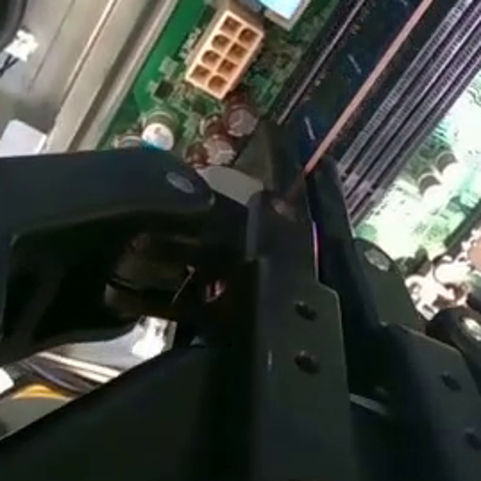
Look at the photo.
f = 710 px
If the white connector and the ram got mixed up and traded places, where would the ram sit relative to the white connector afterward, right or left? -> left
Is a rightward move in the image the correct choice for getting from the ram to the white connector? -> no
